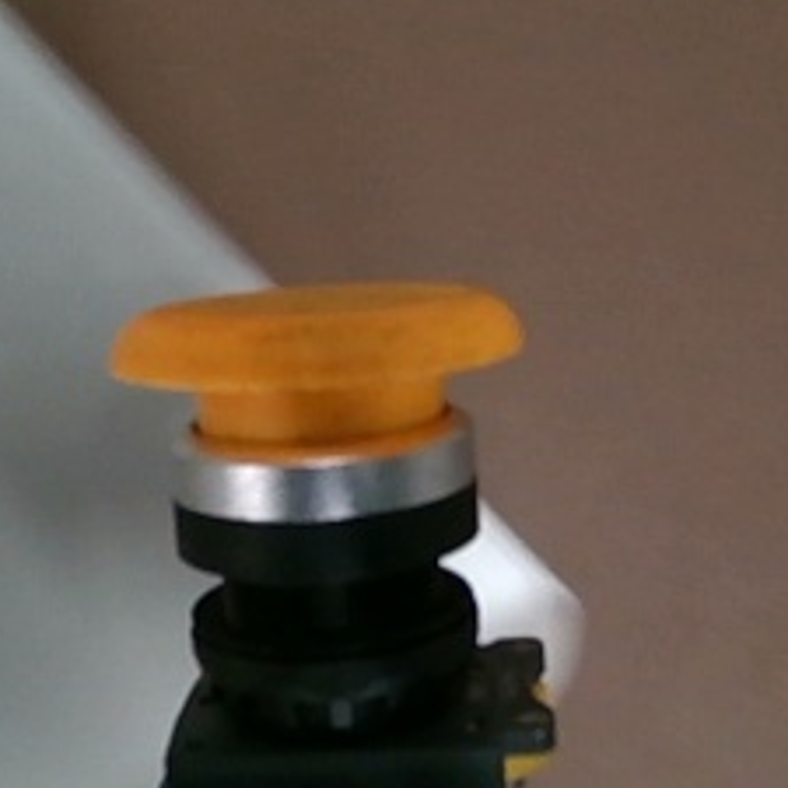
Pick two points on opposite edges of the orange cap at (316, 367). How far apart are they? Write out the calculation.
Physical span ≈ 3.7 cm
Opposite edges: (113, 367), (485, 367)
Span in pixels = 485 - 113 = 372 px
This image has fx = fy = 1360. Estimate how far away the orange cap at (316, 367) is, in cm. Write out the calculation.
Depth = focal length · physical span / span in pixels = 1360 · 3.7 / 372 = 13.5 cm
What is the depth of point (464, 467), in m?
0.137
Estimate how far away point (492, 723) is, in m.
0.132
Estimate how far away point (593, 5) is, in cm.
37.8
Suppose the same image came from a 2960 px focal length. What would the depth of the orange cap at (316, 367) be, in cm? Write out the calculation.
Depth = focal length · physical span / span in pixels = 2960 · 3.7 / 372 = 29.4 cm
